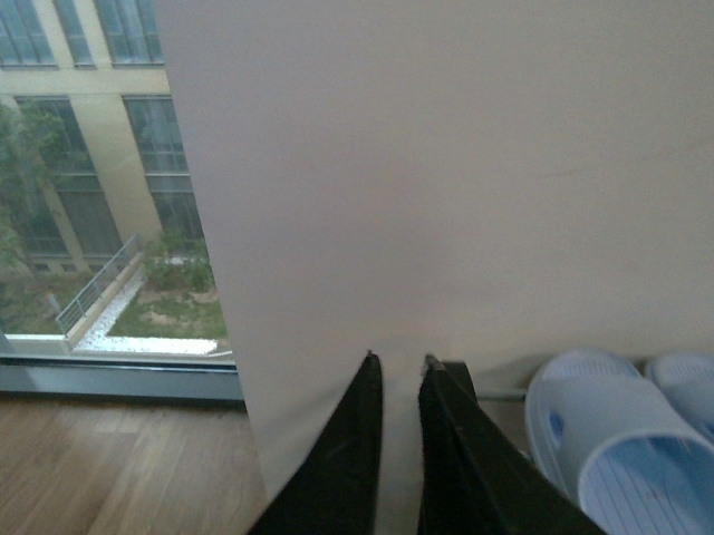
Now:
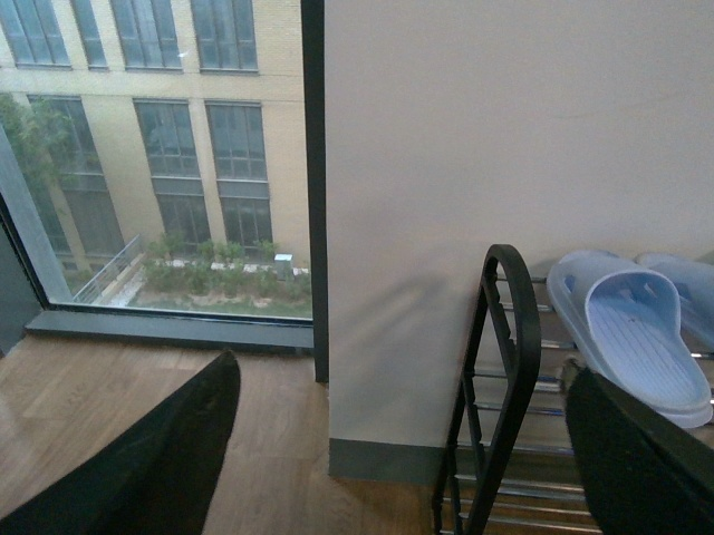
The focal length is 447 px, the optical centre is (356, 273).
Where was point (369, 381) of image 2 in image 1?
hidden
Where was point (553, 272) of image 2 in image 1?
[534, 394]
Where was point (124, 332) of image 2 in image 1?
[60, 389]
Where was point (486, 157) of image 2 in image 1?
[432, 237]
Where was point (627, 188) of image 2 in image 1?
[637, 271]
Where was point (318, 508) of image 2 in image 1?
out of view
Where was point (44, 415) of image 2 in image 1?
out of view
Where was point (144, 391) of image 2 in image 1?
[77, 465]
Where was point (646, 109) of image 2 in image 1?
[665, 166]
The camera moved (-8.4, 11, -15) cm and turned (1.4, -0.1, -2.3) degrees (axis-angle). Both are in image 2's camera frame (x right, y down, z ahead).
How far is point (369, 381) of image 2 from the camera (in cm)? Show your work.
In image 1: hidden, so can't triangulate
Depth ≈ 69.0 cm
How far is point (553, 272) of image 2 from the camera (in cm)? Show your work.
In image 1: (534, 394)
Lens distortion: small
Corrected for the turn = (534, 394) rotated by (-1.4, 0.1, 2.3) degrees = (531, 413)
Shift in y = 413 − 272 = 141 px
Pixels from centre = 413 − 273 = 140 px
Depth = (focal length × move down − pixels from centre × move ahead) ÷ shift = (447 × 11 − 140 × (-15)) ÷ 141 = (4917 − (-2100)) ÷ 141 = 7017 ÷ 141 = 49.8 cm
